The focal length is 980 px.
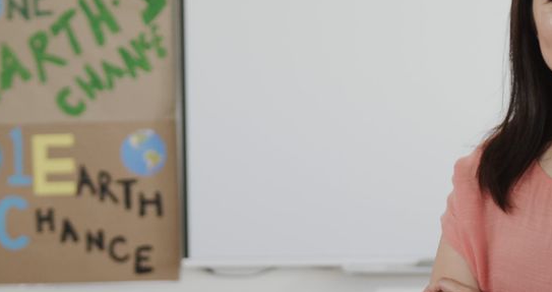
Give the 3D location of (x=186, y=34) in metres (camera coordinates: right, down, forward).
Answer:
(-0.32, -0.41, 3.60)

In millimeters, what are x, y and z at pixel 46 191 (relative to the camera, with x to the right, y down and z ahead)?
(-845, 169, 3713)

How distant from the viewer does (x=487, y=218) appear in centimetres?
120

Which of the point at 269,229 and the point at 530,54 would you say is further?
the point at 269,229

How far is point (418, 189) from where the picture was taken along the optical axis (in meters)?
3.50

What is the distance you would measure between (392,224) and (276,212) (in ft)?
1.40

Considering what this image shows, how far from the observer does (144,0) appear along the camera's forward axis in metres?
3.63

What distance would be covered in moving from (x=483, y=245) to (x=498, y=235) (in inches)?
1.5

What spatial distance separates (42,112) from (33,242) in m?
0.48

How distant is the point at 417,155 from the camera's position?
3511mm

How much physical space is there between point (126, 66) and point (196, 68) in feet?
0.87

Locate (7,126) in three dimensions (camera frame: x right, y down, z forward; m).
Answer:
(-0.99, -0.07, 3.72)

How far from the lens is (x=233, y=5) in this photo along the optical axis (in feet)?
11.8

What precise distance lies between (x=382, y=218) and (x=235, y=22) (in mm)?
886

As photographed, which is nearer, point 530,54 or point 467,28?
point 530,54

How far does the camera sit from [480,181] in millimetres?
1208

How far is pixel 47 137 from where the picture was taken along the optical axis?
3.71m

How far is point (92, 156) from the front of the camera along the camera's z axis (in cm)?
368

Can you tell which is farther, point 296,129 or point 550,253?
point 296,129

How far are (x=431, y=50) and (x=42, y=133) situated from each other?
146 cm

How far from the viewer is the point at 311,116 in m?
3.56
